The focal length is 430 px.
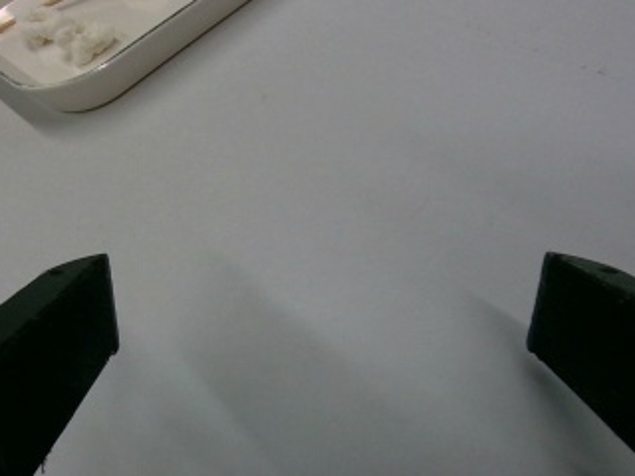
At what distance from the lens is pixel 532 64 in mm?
160

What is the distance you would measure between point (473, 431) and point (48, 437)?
0.083 m

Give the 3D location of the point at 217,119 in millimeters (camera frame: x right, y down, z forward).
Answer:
(-39, -45, 162)

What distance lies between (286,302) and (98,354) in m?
0.050

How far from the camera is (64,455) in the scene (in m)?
0.099

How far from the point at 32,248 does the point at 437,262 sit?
0.422 ft

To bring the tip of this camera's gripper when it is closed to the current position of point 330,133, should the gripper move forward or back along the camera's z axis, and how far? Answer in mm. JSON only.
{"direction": "forward", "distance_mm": 39}

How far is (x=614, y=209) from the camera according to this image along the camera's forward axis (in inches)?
4.88

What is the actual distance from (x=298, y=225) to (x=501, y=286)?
0.058m

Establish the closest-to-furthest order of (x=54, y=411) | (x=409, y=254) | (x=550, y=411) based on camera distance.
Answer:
1. (x=54, y=411)
2. (x=550, y=411)
3. (x=409, y=254)

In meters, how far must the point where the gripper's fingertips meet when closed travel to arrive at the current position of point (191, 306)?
0.037

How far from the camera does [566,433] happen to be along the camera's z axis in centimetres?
9.4

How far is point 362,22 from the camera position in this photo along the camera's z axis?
18.6 centimetres

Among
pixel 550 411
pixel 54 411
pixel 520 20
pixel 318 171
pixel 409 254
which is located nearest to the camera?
pixel 54 411

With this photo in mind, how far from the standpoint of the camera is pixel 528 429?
0.095 m

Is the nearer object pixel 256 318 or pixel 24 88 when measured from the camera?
pixel 256 318

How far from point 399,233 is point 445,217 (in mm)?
14

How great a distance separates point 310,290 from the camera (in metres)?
0.118

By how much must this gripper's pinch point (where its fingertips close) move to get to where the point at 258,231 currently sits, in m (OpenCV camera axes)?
(-0.017, -0.009, 0.019)

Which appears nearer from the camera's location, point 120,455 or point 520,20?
point 120,455

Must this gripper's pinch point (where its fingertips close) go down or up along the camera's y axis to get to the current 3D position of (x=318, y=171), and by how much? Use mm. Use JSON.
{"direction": "up", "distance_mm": 28}

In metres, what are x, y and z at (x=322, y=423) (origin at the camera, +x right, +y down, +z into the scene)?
(0.001, 0.042, 0.099)

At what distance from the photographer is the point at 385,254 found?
0.402ft

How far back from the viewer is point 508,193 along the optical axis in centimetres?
13.0

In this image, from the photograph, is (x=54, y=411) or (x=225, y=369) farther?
(x=225, y=369)

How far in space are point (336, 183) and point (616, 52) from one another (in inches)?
4.36

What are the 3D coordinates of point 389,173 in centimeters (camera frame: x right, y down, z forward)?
(2.2, -2.0, 13.9)
